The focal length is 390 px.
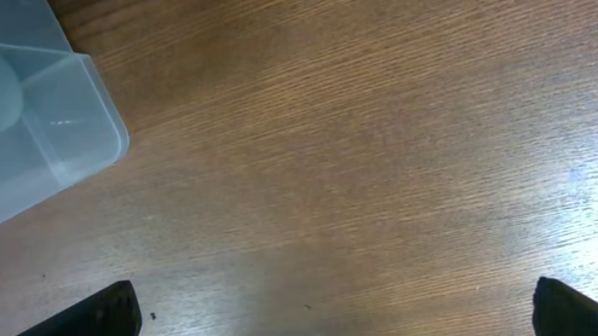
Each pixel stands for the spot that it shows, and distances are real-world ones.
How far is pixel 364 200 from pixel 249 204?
0.08m

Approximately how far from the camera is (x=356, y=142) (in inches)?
9.67

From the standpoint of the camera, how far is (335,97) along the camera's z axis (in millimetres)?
241

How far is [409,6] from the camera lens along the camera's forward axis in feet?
0.71

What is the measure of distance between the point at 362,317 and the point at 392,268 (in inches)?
1.79

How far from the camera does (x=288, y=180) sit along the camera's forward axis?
26.5cm

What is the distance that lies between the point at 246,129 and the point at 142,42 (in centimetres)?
8.9

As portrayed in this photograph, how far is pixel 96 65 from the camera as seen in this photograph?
27.6 cm

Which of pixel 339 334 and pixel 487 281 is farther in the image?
pixel 339 334

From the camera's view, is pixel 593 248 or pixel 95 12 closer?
pixel 593 248

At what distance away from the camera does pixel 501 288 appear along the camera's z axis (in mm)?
248

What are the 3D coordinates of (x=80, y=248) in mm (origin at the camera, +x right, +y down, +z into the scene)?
(-174, 64, 327)

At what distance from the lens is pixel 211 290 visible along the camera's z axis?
1.006 feet

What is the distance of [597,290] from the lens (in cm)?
23.3

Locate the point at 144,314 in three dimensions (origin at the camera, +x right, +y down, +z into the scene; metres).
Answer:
(-0.125, 0.120, 0.331)

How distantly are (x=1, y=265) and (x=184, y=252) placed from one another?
0.582 feet

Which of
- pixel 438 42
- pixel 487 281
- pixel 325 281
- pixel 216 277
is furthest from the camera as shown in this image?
pixel 216 277

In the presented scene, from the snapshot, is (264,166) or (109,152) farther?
(109,152)

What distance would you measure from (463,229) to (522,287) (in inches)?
2.18

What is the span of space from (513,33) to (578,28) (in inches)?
1.27

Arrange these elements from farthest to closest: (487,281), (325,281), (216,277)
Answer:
(216,277) → (325,281) → (487,281)

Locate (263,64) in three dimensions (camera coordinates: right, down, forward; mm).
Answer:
(-22, -65, 246)

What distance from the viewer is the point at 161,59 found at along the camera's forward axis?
10.34 inches
